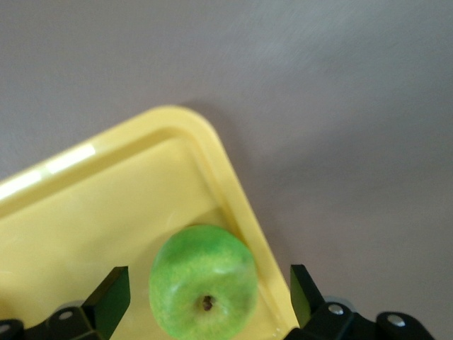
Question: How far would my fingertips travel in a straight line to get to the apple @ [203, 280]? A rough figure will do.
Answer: 0.01 metres

